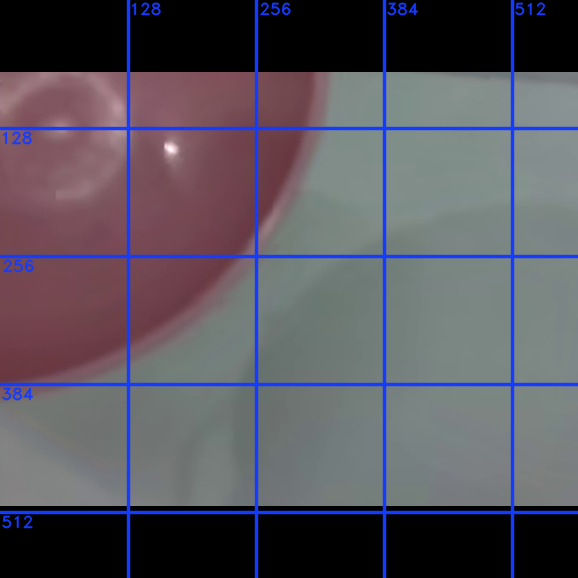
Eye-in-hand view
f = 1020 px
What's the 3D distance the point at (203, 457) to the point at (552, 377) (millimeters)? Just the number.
116
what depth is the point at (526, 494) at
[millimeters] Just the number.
286
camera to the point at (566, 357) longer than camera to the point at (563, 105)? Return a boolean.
false
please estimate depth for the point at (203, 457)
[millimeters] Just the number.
342
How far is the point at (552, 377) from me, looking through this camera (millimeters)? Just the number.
313
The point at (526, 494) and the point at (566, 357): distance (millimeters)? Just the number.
51
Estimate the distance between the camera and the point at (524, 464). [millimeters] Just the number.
293
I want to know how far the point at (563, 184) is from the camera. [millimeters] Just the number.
379
